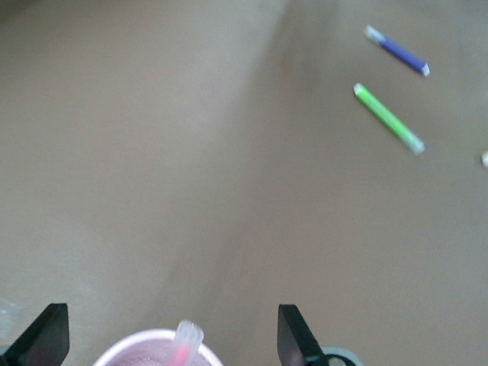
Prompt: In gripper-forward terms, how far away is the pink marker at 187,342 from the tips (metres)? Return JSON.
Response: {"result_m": 0.04}

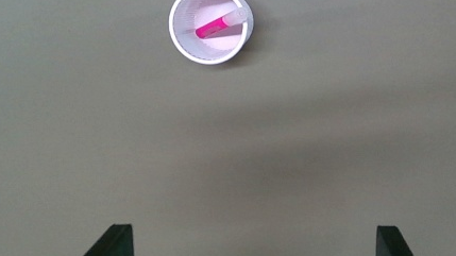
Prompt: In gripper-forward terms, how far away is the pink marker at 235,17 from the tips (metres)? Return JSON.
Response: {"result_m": 0.31}

